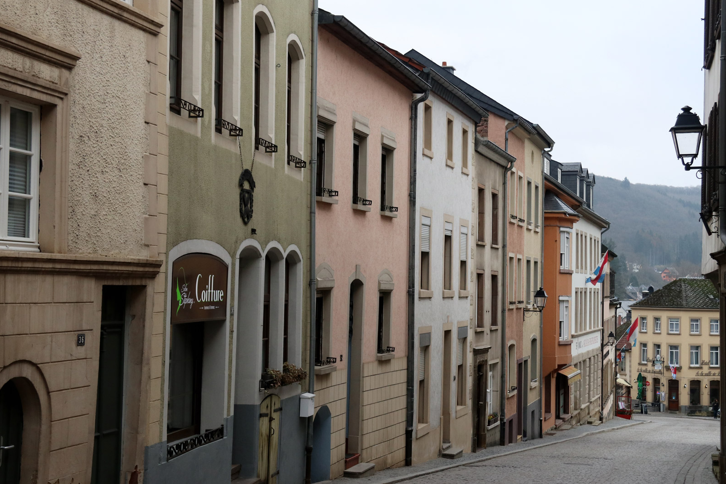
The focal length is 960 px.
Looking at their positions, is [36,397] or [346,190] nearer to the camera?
[36,397]

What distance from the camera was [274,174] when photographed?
1505 centimetres

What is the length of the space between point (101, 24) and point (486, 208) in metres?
23.0

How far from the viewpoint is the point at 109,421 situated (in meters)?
10.3

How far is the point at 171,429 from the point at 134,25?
16.5 ft

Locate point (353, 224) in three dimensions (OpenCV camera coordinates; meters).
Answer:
(-0.19, -0.35, 19.61)

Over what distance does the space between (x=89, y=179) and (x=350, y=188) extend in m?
10.3

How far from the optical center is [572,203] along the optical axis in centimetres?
4759

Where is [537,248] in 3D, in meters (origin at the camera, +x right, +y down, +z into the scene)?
(7.41, 0.28, 40.80)

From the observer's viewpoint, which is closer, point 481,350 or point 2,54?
point 2,54

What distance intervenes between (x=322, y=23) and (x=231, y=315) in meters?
6.64

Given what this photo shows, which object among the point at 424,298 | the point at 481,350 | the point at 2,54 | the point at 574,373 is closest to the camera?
the point at 2,54

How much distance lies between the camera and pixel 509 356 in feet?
118

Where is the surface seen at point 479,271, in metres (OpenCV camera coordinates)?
(3.78, 0.97, 31.14)

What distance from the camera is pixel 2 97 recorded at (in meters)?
8.48

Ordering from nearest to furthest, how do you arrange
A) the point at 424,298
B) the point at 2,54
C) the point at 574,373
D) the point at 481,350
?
the point at 2,54, the point at 424,298, the point at 481,350, the point at 574,373

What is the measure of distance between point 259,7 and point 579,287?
3740cm

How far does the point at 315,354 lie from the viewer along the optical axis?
1791 cm

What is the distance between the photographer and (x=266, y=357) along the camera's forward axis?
15484mm

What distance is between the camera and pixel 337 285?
1870 centimetres

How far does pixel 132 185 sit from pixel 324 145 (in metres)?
8.37

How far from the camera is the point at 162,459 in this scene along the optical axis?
35.9 ft
